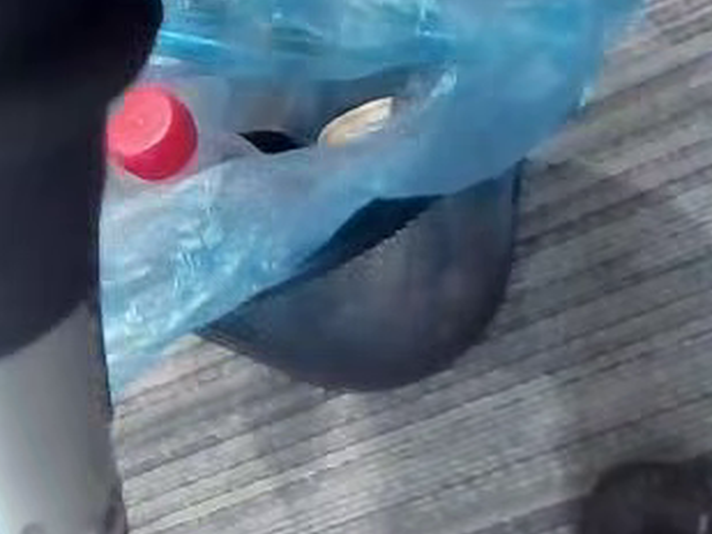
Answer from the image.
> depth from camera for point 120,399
42.0 centimetres
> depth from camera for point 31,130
8.2 centimetres
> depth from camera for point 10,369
10.4 centimetres
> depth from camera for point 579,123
41.7 centimetres
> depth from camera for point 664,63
41.6 centimetres
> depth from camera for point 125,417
41.6 centimetres
